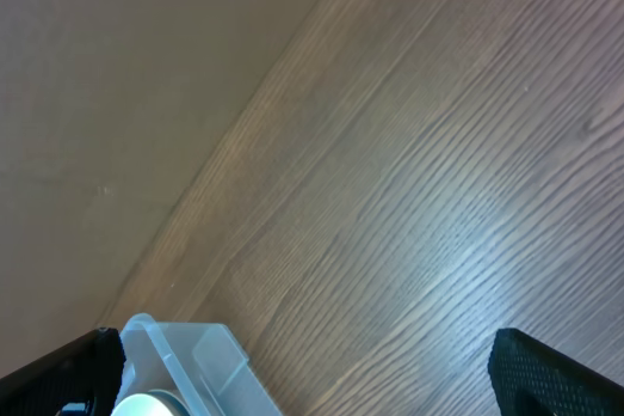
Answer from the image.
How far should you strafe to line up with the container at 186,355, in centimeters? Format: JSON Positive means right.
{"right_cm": -13.1}
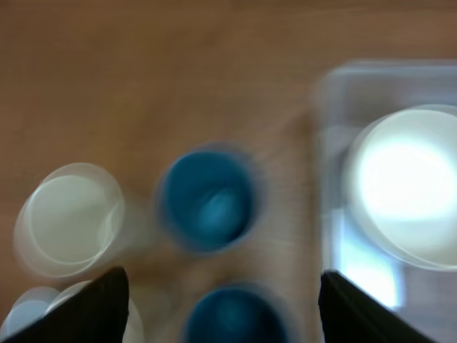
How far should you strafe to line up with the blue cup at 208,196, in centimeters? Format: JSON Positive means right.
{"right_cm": -1.9}
